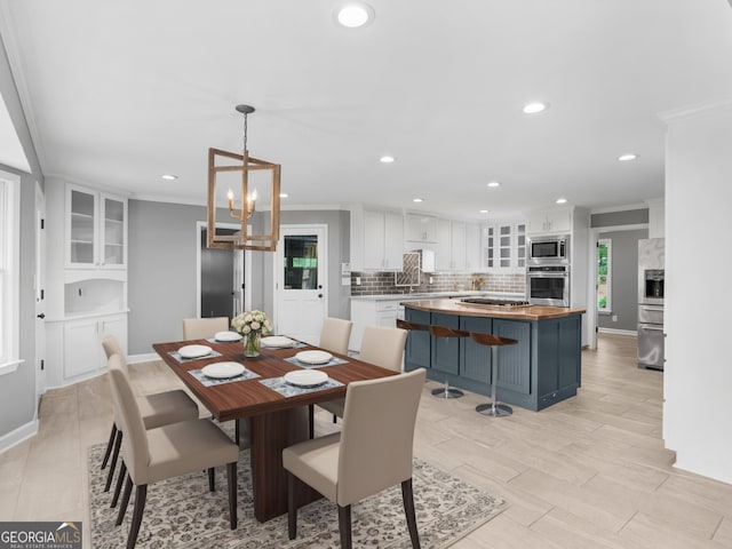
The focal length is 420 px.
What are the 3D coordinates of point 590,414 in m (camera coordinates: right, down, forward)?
(2.05, 1.28, 3.82)

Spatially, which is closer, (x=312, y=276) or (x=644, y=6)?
(x=644, y=6)

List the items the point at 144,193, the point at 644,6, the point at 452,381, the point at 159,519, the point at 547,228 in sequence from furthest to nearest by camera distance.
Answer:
1. the point at 547,228
2. the point at 144,193
3. the point at 452,381
4. the point at 159,519
5. the point at 644,6

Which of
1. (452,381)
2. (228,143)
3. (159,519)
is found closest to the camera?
(159,519)

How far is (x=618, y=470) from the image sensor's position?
9.07 ft

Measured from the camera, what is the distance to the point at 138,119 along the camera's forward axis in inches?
114

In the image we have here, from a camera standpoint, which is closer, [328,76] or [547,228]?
[328,76]

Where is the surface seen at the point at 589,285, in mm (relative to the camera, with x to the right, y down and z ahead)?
(3669, 178, 6871)

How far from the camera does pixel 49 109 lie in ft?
8.91

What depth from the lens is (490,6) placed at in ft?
5.36

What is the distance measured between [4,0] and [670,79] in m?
3.12

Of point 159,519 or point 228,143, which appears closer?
point 159,519

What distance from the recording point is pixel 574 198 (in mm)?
5898

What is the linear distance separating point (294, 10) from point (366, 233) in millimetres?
4967

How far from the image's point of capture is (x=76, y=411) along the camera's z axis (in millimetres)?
3922

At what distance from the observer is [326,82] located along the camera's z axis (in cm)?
235

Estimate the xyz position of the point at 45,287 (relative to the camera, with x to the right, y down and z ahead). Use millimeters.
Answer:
(-3481, 143, 4543)

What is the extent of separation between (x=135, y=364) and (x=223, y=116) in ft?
14.0

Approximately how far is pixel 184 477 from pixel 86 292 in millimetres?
3714

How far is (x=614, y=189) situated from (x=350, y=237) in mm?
3662

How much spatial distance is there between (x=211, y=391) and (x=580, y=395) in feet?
12.7

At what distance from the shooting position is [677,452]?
278 cm

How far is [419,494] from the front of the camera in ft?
8.13
